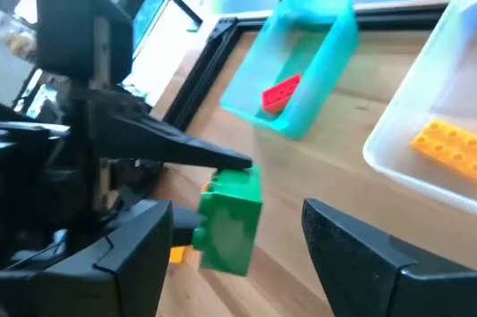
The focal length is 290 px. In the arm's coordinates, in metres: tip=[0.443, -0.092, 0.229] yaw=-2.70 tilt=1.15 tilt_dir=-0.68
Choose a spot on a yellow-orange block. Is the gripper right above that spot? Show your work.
Yellow-orange block: pixel (463, 151)
Where the gripper would land: (414, 293)
Offset right in the picture ≈ 0.077 m
Offset up in the picture ≈ 0.100 m
Picture right, in the arm's axes = (cos(yaw), sin(yaw)) = (cos(-2.70), sin(-2.70)) = (-0.904, -0.427)
Picture up, in the arm's axes = (-sin(yaw), cos(yaw)) = (0.427, -0.904)
Move = offset right × picture right + offset up × picture up = 0.077 × (-0.904, -0.427) + 0.100 × (0.427, -0.904) = (-0.027, -0.123) m
Goal = tip + move = (0.443, -0.092) + (-0.027, -0.123) = (0.416, -0.215) m
Distance to move = √((-0.027)² + (-0.123)²) = 0.126 m
Lined up (within 0.02 m)? 0.126 ≥ 0.02, so no
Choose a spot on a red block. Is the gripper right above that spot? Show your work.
Red block: pixel (276, 96)
Where the gripper would land: (414, 293)
Offset right in the picture ≈ -0.078 m
Offset up in the picture ≈ 0.268 m
Picture right, in the arm's axes = (cos(yaw), sin(yaw)) = (cos(-2.70), sin(-2.70)) = (-0.904, -0.427)
Picture up, in the arm's axes = (-sin(yaw), cos(yaw)) = (0.427, -0.904)
Move = offset right × picture right + offset up × picture up = -0.078 × (-0.904, -0.427) + 0.268 × (0.427, -0.904) = (0.185, -0.209) m
Goal = tip + move = (0.443, -0.092) + (0.185, -0.209) = (0.628, -0.301) m
Distance to move = √(0.185² + (-0.209)²) = 0.279 m
Lined up (within 0.02 m)? 0.279 ≥ 0.02, so no
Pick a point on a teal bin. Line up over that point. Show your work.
Teal bin: pixel (306, 43)
Where the gripper would land: (414, 293)
Offset right in the picture ≈ -0.020 m
Offset up in the picture ≈ 0.361 m
Picture right, in the arm's axes = (cos(yaw), sin(yaw)) = (cos(-2.70), sin(-2.70)) = (-0.904, -0.427)
Picture up, in the arm's axes = (-sin(yaw), cos(yaw)) = (0.427, -0.904)
Move = offset right × picture right + offset up × picture up = -0.020 × (-0.904, -0.427) + 0.361 × (0.427, -0.904) = (0.172, -0.318) m
Goal = tip + move = (0.443, -0.092) + (0.172, -0.318) = (0.615, -0.410) m
Distance to move = √(0.172² + (-0.318)²) = 0.362 m
Lined up before the move (within 0.02 m)? 0.362 ≥ 0.02, so no
